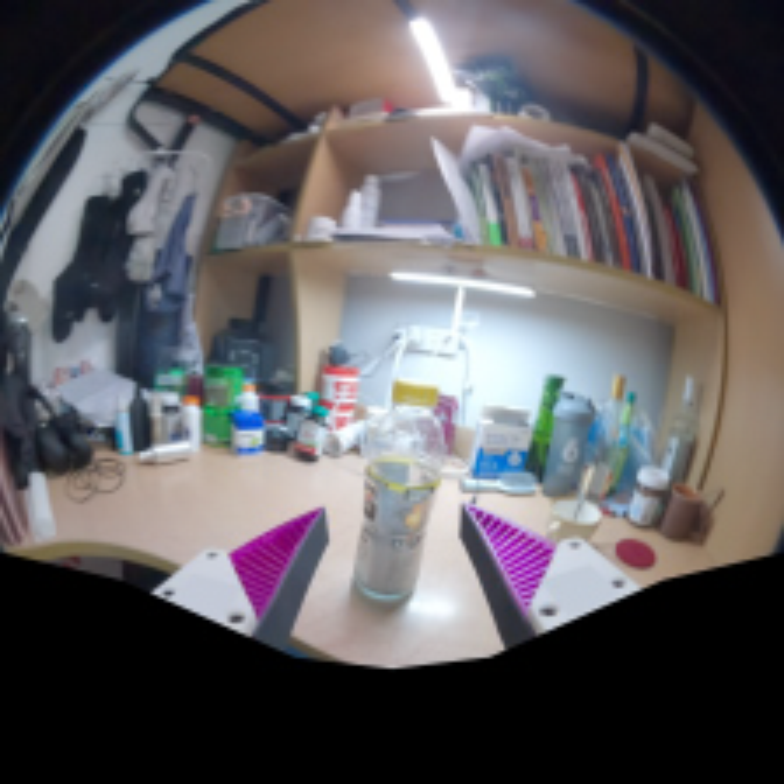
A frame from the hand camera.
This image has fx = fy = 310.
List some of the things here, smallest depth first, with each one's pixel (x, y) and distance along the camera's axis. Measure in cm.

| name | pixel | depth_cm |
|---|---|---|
| clear plastic bottle | [404, 449] | 24.8 |
| book | [603, 211] | 44.1 |
| book | [589, 229] | 46.1 |
| book | [565, 204] | 47.2 |
| book | [540, 180] | 48.0 |
| book | [523, 208] | 49.0 |
| book | [491, 218] | 53.6 |
| gray water bottle | [572, 418] | 54.1 |
| green glass bottle | [540, 442] | 64.5 |

